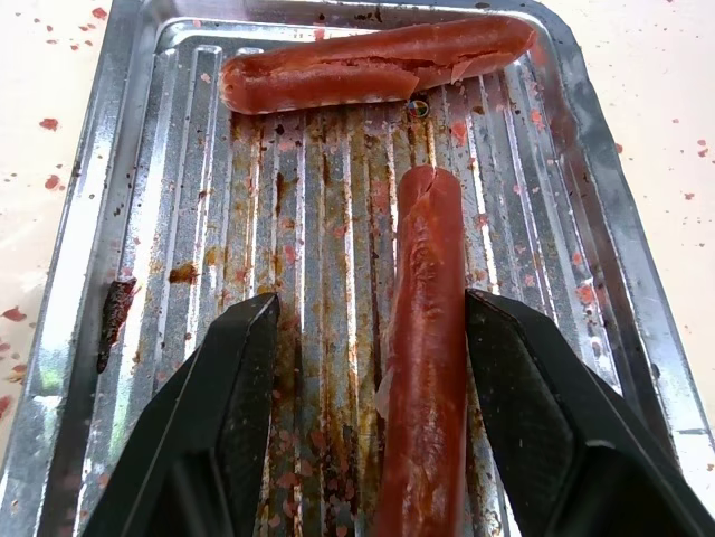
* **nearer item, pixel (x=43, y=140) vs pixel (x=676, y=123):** Pixel (x=43, y=140).
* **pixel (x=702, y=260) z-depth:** 13 centimetres.
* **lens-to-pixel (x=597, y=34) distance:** 16 centimetres.
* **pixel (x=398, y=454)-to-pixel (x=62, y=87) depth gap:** 4 centimetres.
